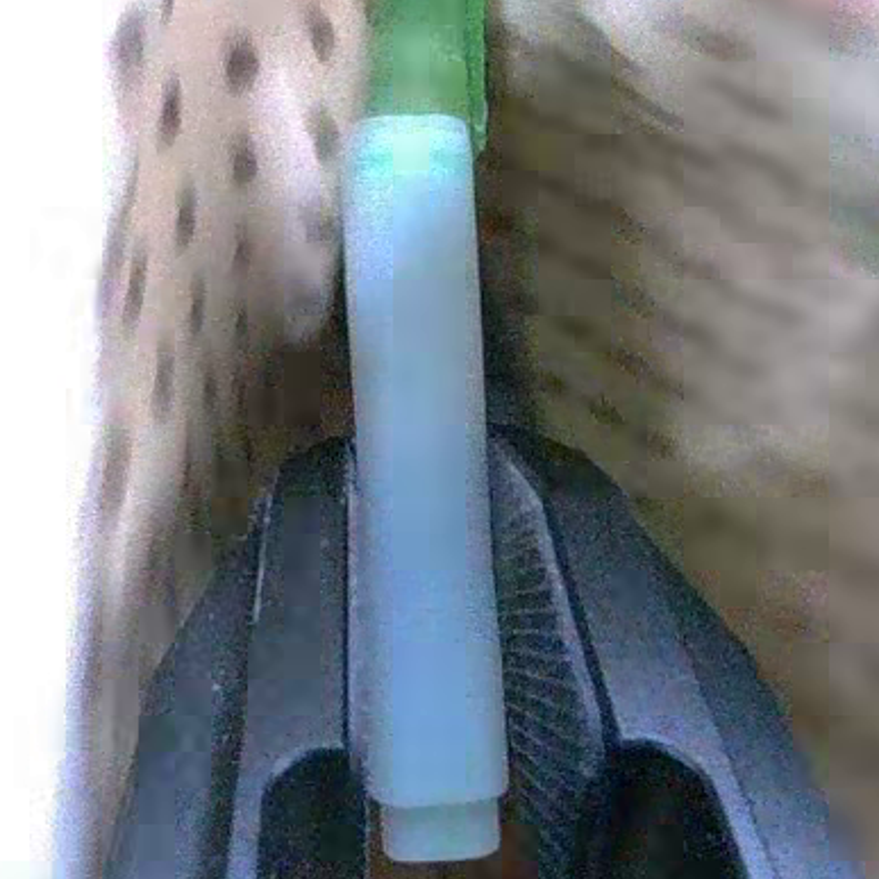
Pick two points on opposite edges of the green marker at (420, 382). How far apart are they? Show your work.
Physical size ≈ 1.3 cm
Opposite edges: (353, 384), (484, 381)
Apparent size = sqrt((484 - 353)^2 + (384 - 381)^2) = 131 px
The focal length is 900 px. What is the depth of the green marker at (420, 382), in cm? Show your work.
Depth = focal length * physical size / apparent size = 900 * 1.3 / 131 = 8.9 cm
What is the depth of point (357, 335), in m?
0.09
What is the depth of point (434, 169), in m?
0.09
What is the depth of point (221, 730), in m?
0.06
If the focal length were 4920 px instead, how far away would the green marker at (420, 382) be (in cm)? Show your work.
Depth = focal length * physical size / apparent size = 4920 * 1.3 / 131 = 48.8 cm
